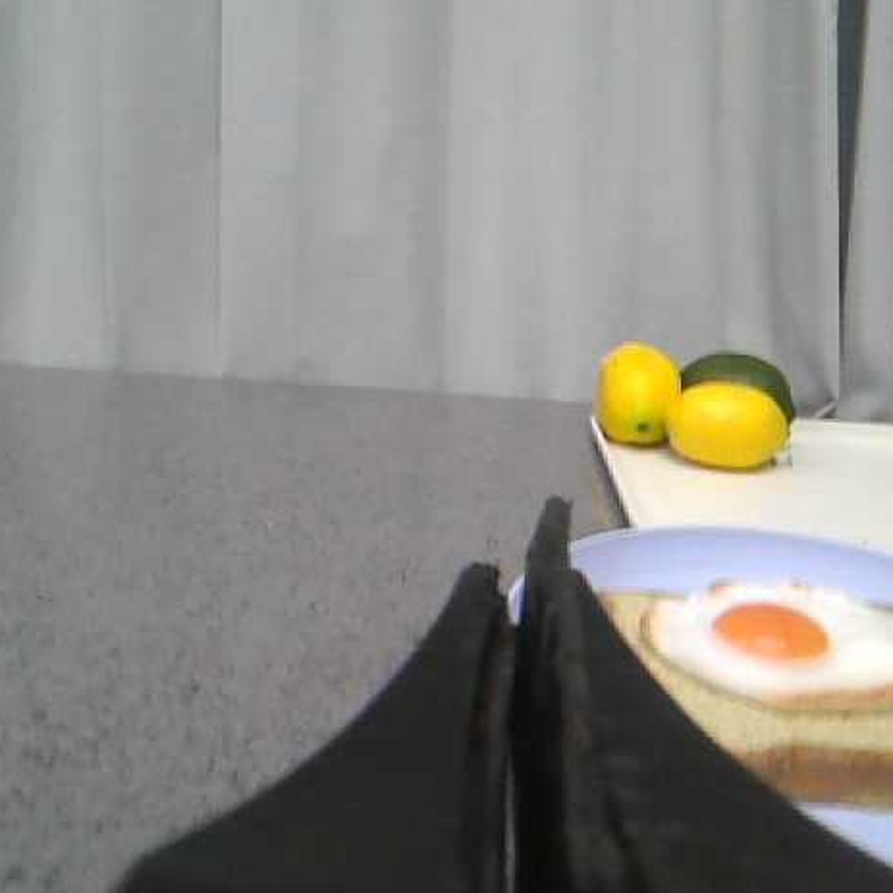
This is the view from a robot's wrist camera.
In reality, the lemon @ (730, 425) is 3.1 inches wide.
